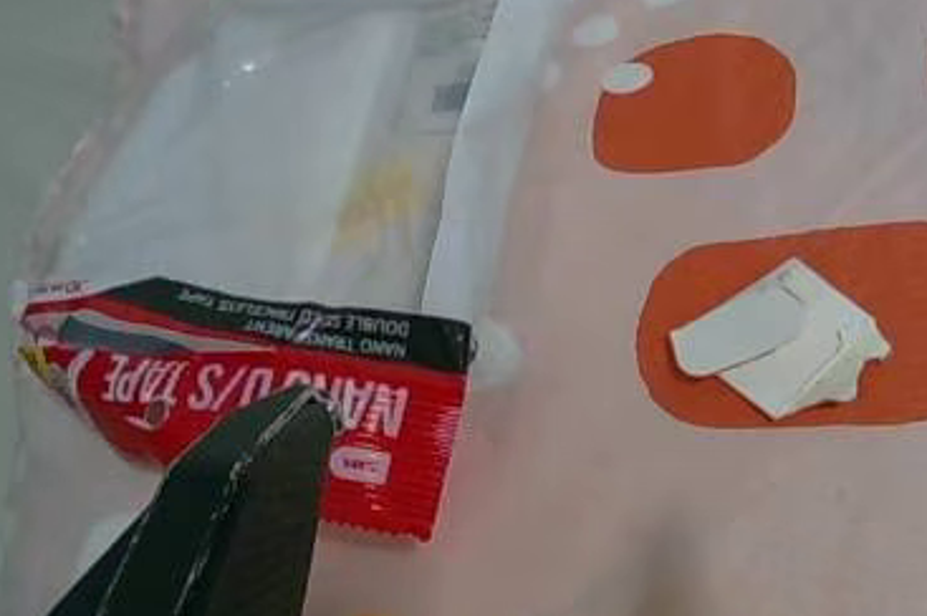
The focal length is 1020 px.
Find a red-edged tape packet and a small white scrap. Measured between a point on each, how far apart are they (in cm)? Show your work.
Red-edged tape packet: at (155, 357), depth ≈ 23.0 cm
Small white scrap: at (789, 339), depth ≈ 21.6 cm
Difference across the image ≈ 14.0 cm
Depth difference = 23.0 - 21.6 = 1.4 cm
Straight-line distance = √(difference across the image² + depth difference²) = √(14.0² + 1.4²) = 14.1 cm
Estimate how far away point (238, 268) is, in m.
0.24
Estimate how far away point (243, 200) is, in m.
0.26
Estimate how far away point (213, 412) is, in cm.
22.1
